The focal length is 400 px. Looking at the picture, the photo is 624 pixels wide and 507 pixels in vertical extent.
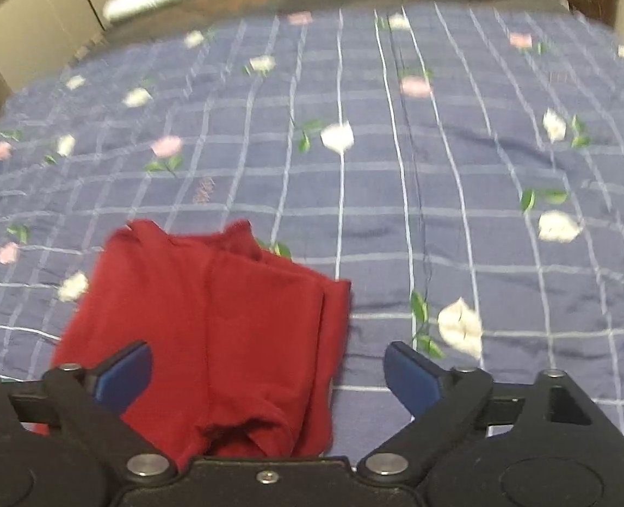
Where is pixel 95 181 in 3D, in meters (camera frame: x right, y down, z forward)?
(-0.344, -0.115, 0.579)

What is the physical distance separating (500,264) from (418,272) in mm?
85

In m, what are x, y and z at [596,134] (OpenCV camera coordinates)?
(0.404, -0.162, 0.450)

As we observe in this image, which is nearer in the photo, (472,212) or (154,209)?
(472,212)

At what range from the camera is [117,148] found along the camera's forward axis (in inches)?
24.36

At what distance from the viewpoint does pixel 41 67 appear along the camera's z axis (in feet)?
4.552

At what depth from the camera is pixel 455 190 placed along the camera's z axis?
17.46 inches

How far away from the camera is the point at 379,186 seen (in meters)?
0.467

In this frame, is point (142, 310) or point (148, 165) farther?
point (148, 165)

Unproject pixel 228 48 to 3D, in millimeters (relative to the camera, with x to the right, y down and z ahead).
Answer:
(-159, -409, 726)

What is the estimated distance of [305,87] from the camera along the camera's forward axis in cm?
59.6

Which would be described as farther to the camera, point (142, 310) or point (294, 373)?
point (142, 310)

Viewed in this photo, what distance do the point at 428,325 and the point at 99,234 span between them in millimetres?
435

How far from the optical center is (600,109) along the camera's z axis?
474 mm

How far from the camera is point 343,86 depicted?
0.582 m

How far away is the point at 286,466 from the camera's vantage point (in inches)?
2.25

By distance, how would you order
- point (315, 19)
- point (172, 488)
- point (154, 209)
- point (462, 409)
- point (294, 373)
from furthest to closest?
point (315, 19)
point (154, 209)
point (294, 373)
point (462, 409)
point (172, 488)

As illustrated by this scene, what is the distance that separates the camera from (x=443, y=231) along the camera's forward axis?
1.356ft

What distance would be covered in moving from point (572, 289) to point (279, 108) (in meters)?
0.461

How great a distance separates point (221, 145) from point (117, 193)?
0.172 meters

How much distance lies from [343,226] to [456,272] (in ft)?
0.436

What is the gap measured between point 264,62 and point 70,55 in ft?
5.039

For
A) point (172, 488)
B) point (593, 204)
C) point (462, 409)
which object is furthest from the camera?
point (593, 204)
